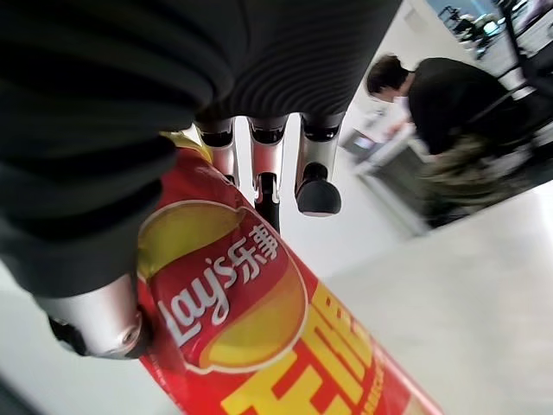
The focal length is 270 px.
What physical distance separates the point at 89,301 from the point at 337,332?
7.0cm

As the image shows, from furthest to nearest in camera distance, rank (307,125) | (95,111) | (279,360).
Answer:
(307,125) → (279,360) → (95,111)

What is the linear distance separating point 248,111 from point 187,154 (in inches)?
1.27

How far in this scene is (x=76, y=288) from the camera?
0.07 m

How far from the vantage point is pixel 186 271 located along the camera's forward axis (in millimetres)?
83

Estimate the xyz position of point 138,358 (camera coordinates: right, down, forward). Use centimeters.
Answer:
(-4.1, 4.5, 9.1)

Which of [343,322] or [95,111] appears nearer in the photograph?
[95,111]

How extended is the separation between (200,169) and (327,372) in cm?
7.8

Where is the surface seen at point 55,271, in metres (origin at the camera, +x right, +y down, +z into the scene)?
(-0.045, 0.011, 0.059)

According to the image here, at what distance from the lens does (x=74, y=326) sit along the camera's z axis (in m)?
0.07

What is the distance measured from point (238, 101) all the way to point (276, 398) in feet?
0.28

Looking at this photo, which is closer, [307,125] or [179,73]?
[179,73]

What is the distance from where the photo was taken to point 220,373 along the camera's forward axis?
0.249 ft

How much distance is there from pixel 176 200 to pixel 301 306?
0.169 feet

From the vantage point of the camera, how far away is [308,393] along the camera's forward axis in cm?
7.6

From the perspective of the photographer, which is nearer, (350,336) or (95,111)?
(95,111)

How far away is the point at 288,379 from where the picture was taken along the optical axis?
0.246 ft

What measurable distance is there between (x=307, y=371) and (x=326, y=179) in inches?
3.25

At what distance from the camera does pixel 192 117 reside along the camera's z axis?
0.06 m

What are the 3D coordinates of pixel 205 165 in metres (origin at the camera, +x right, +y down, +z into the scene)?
(-0.022, -0.021, 0.104)

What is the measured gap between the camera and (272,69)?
68mm

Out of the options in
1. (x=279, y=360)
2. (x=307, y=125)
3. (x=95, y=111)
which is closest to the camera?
(x=95, y=111)

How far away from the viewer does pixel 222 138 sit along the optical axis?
138 mm
